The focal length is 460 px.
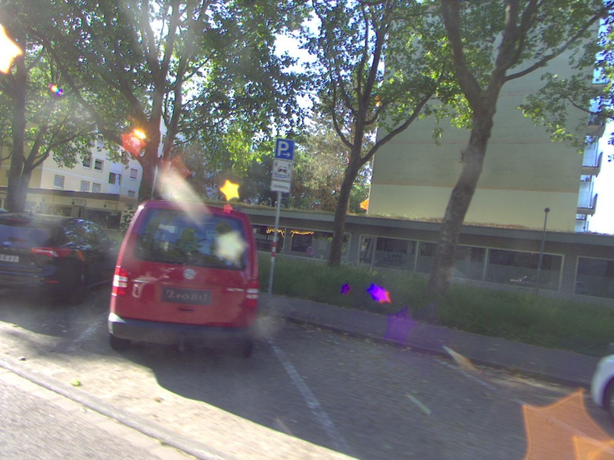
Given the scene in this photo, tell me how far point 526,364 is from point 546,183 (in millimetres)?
23303

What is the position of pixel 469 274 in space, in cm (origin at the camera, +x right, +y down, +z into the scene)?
(931, 248, 2693)

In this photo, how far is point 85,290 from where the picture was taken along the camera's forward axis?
8.06 meters

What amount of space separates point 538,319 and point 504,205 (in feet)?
61.8

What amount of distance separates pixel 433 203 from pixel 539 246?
6.87 metres

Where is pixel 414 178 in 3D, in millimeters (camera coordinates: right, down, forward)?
(7030, -3208, 30758)

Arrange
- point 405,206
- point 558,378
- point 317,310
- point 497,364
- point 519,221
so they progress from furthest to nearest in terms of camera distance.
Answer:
point 405,206 → point 519,221 → point 317,310 → point 497,364 → point 558,378

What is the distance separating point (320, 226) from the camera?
1233 inches

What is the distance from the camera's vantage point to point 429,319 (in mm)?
9922

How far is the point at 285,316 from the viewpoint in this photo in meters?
8.89

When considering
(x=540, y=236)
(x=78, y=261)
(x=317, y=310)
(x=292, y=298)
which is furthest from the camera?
(x=540, y=236)

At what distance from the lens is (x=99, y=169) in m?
55.5

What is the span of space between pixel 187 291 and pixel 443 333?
5.75m

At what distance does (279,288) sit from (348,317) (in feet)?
9.37

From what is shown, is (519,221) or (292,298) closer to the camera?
(292,298)

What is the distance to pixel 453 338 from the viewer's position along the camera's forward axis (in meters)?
8.52

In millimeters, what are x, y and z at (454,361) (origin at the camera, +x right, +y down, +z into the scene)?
(2250, 1952, 7103)

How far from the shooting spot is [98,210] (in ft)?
136

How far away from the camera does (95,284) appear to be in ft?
31.3

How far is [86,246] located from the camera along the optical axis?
27.2 ft

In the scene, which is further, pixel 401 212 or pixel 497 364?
pixel 401 212

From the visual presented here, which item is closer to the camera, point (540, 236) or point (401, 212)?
point (540, 236)

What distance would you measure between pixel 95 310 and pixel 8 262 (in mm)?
1570
